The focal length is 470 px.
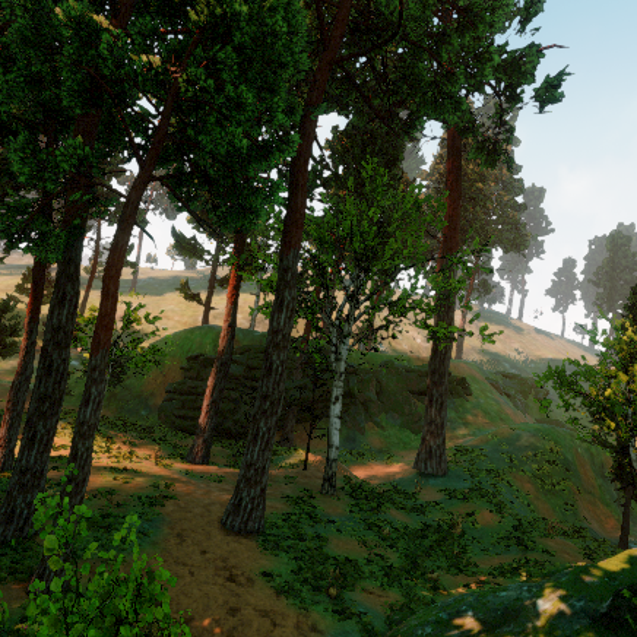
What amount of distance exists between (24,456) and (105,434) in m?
13.0

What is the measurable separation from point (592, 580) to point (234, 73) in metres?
16.9

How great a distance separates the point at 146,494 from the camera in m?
18.8

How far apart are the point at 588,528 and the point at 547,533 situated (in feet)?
35.5

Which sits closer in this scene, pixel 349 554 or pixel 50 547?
pixel 50 547

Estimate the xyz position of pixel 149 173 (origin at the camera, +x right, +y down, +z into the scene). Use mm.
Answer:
(-5179, -4519, 14294)

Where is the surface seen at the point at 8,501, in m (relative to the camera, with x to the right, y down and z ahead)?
(-9.14, 5.34, 14.59)

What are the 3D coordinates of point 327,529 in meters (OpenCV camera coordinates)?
(0.42, 8.34, 19.33)

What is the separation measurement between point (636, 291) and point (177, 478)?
29.3 m

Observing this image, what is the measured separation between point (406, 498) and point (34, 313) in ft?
66.8

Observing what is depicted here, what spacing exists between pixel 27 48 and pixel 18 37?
3.02 ft

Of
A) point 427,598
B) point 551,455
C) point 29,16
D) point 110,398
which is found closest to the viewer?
point 29,16

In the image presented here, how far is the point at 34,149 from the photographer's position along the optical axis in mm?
13182

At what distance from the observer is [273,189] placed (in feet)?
48.1

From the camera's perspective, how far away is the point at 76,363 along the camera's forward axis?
4305 centimetres

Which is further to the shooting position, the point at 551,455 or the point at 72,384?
the point at 72,384

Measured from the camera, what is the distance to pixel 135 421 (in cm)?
3456

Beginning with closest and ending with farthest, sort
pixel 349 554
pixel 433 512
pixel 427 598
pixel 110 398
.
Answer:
1. pixel 427 598
2. pixel 349 554
3. pixel 433 512
4. pixel 110 398

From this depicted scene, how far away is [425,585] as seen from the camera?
16255 millimetres

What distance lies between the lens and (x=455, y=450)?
114 ft

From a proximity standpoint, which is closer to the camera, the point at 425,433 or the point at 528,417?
the point at 425,433

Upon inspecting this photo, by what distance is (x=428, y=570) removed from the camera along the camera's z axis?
676 inches

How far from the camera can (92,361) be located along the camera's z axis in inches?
513
